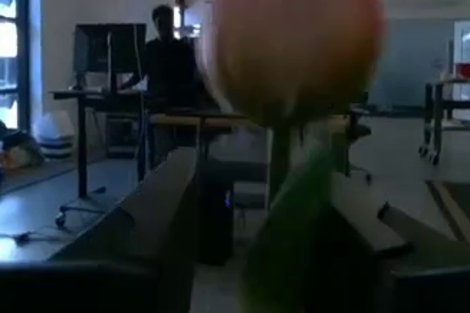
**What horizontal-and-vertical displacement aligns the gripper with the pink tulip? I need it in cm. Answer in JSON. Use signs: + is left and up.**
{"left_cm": -0.5, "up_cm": 3.5}

